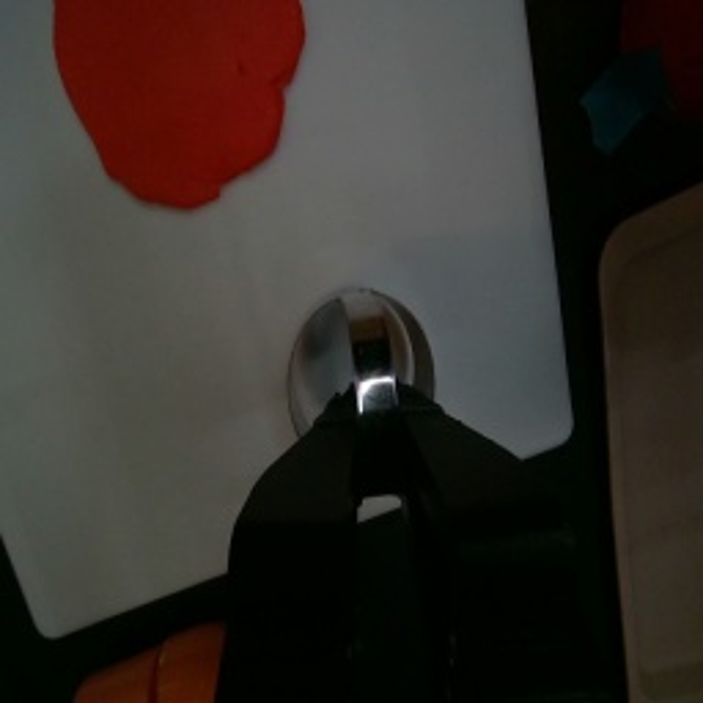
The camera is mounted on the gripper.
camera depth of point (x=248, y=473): 206 millimeters
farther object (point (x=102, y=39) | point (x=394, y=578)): point (x=394, y=578)
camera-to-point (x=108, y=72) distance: 171 millimeters
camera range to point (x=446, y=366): 209 millimeters
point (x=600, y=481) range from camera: 244 millimeters
